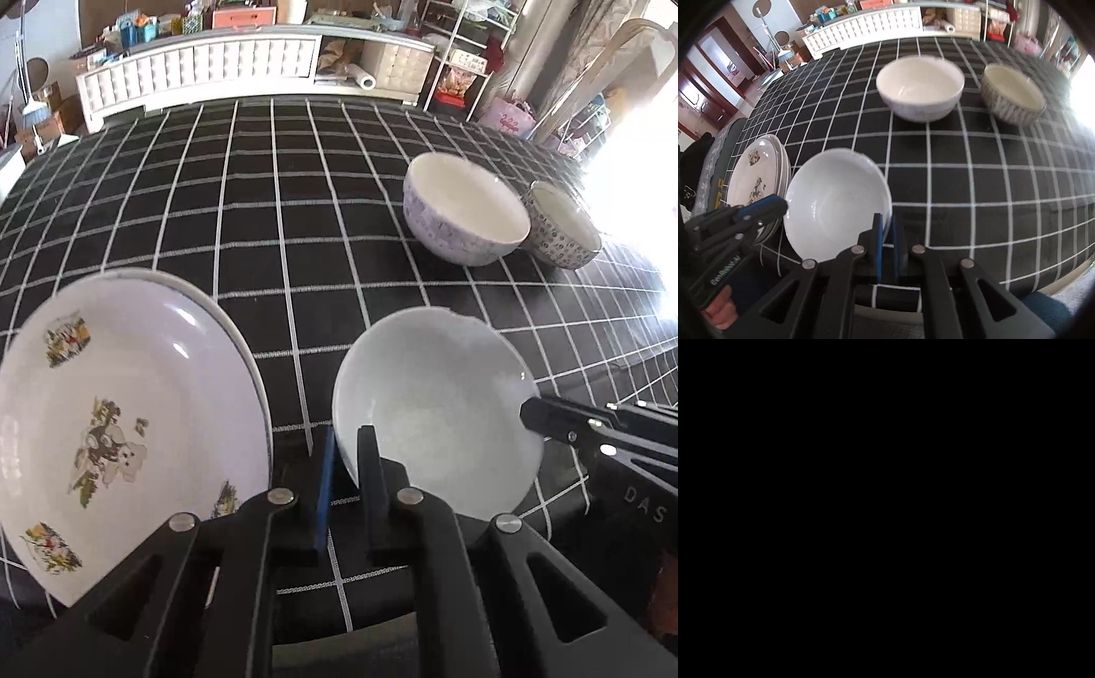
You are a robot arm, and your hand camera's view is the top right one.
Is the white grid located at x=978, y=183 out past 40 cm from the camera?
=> No
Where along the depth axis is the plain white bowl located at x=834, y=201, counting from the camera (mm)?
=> 167
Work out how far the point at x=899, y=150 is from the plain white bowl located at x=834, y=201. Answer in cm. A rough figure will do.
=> 10
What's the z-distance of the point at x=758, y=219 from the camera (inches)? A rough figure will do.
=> 4
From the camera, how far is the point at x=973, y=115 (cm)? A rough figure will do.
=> 20
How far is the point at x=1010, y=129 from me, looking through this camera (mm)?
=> 176
